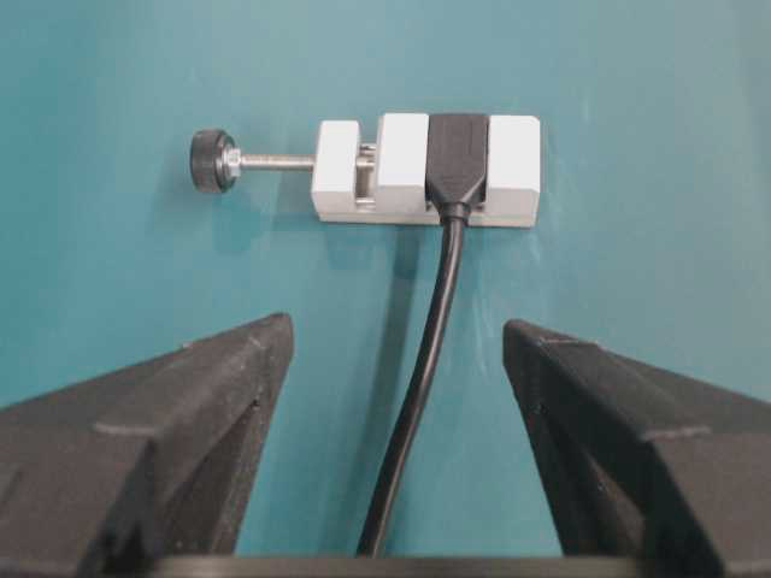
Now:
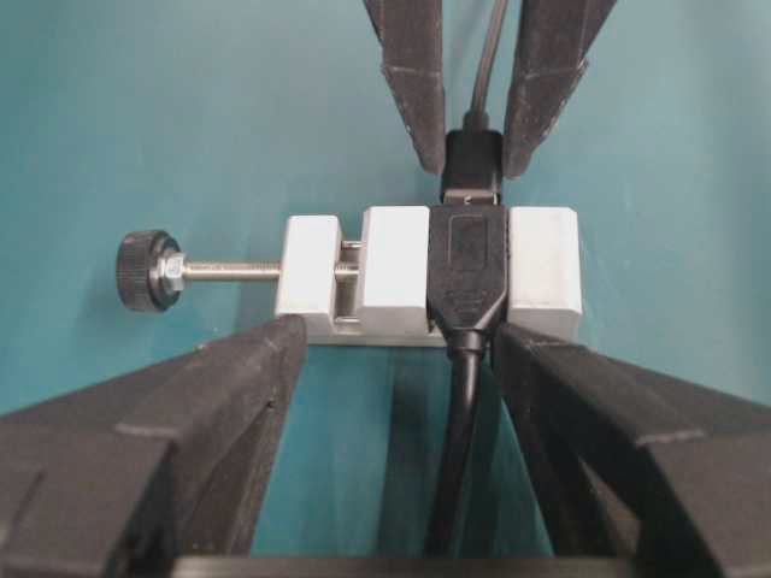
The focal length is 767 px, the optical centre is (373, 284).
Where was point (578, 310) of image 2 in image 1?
[538, 189]
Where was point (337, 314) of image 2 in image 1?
[357, 196]
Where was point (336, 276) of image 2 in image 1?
[357, 167]
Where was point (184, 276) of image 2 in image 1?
[241, 165]
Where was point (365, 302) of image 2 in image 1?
[379, 183]
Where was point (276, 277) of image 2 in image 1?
[311, 167]
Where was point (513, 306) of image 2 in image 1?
[490, 186]
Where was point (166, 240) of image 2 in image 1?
[226, 137]
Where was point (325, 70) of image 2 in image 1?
[347, 2]
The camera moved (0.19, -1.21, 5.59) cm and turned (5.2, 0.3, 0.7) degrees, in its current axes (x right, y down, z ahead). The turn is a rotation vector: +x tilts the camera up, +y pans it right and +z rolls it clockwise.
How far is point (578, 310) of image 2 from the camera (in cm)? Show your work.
Match in image 1: (538, 189)
Lens distortion: small
With the camera's turn undone = (538, 189) rotated by (-5.2, -0.3, -0.7) degrees = (532, 257)
Parallax in y = 257 - 310 = -53 px
Pixels from centre = 257 - 284 = -27 px
Depth = (focal length × move down - pixels from centre × move ahead) / parallax = (767 × (-1.21) - (-27) × 5.59) / (-53) = (-928.07 - (-150.93)) / (-53) = -777.14 / (-53) = 14.7 cm
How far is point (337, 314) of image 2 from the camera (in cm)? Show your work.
Match in image 1: (357, 196)
Lens distortion: small
With the camera's turn undone = (357, 196) rotated by (-5.2, -0.3, -0.7) degrees = (352, 266)
Parallax in y = 266 - 314 = -48 px
Pixels from centre = 266 - 284 = -18 px
Depth = (focal length × move down - pixels from centre × move ahead) / parallax = (767 × (-1.21) - (-18) × 5.59) / (-48) = (-928.07 - (-100.62)) / (-48) = -827.45 / (-48) = 17.2 cm
